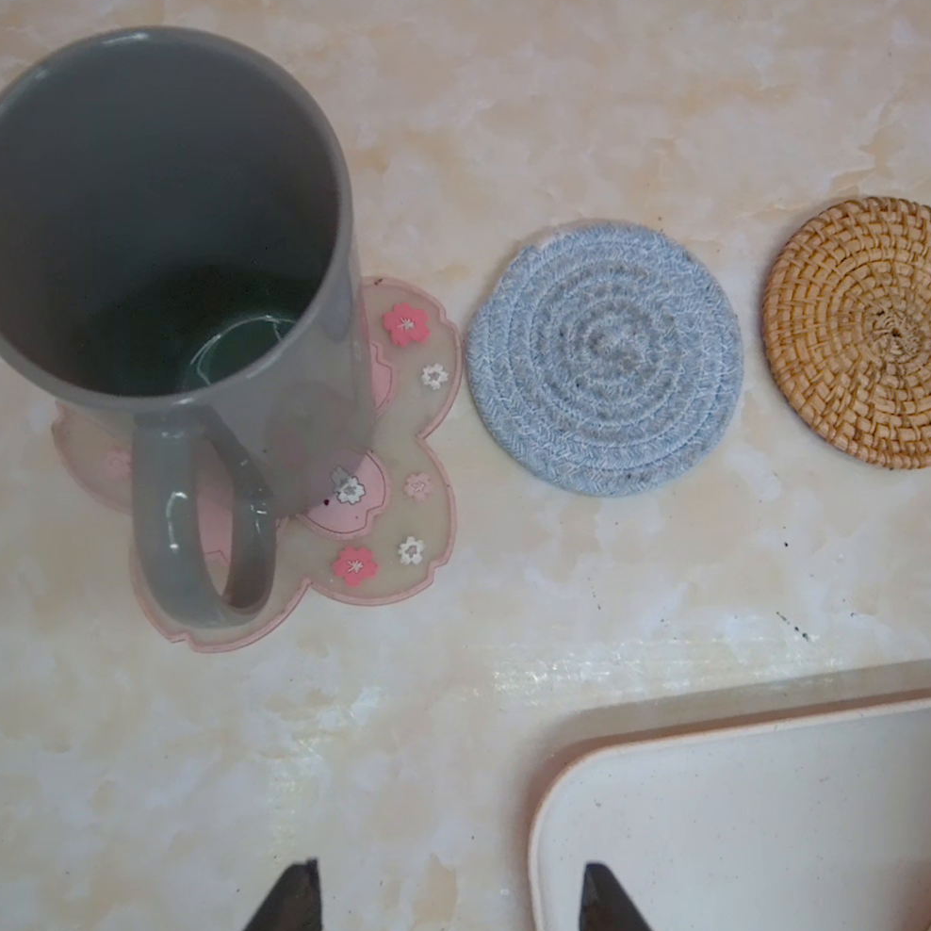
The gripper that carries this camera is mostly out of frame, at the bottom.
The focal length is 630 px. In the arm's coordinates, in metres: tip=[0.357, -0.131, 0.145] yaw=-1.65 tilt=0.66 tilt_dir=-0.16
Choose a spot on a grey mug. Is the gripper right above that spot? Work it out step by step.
Grey mug: at (156, 253)
Where the gripper would land: (430, 761)
Offset right in the image: about -0.081 m
Offset up in the image: about 0.143 m
Image right, in the arm's axes = (cos(yaw), sin(yaw)) = (cos(-1.65), sin(-1.65)) = (-0.079, -0.997)
Image up, in the arm's axes = (-sin(yaw), cos(yaw)) = (0.997, -0.079)
Move = offset right * image right + offset up * image up = -0.081 * (-0.079, -0.997) + 0.143 * (0.997, -0.079) = (0.149, 0.069) m
Target = tip + move = (0.357, -0.131) + (0.149, 0.069) = (0.506, -0.062) m
Distance to move = sqrt(0.149^2 + 0.069^2) = 0.164 m
Lined up (within 0.02 m)? 0.164 >= 0.02, so no
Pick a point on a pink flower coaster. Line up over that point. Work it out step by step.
Pink flower coaster: at (400, 525)
Where the gripper would land: (430, 761)
Offset right in the image: about -0.010 m
Offset up in the image: about 0.079 m
Image right, in the arm's axes = (cos(yaw), sin(yaw)) = (cos(-1.65), sin(-1.65)) = (-0.079, -0.997)
Image up, in the arm's axes = (-sin(yaw), cos(yaw)) = (0.997, -0.079)
Move = offset right * image right + offset up * image up = -0.010 * (-0.079, -0.997) + 0.079 * (0.997, -0.079) = (0.080, 0.004) m
Target = tip + move = (0.357, -0.131) + (0.080, 0.004) = (0.437, -0.127) m
Distance to move = sqrt(0.080^2 + 0.004^2) = 0.080 m
Lined up before the move (within 0.02 m)? 0.080 >= 0.02, so no
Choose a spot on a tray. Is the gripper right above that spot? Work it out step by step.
Tray: at (734, 809)
Where the gripper would land: (430, 761)
Offset right in the image: about 0.109 m
Offset up in the image: about -0.016 m
Image right, in the arm's axes = (cos(yaw), sin(yaw)) = (cos(-1.65), sin(-1.65)) = (-0.079, -0.997)
Image up, in the arm's axes = (-sin(yaw), cos(yaw)) = (0.997, -0.079)
Move = offset right * image right + offset up * image up = 0.109 * (-0.079, -0.997) + (-0.016) * (0.997, -0.079) = (-0.025, -0.107) m
Target = tip + move = (0.357, -0.131) + (-0.025, -0.107) = (0.332, -0.238) m
Distance to move = sqrt((-0.025)^2 + (-0.107)^2) = 0.110 m
Lined up (within 0.02 m)? 0.110 >= 0.02, so no
